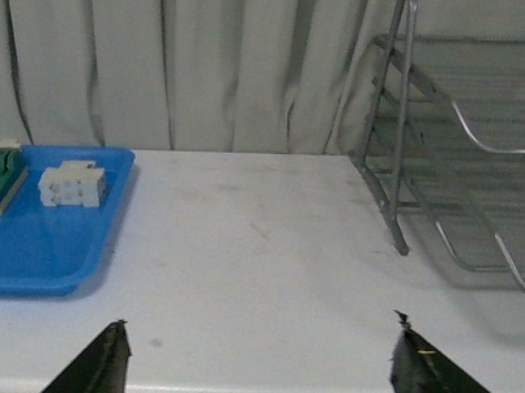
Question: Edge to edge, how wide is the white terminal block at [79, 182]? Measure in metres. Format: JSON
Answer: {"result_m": 0.082}

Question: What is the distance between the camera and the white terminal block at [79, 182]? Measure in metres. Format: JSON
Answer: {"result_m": 0.644}

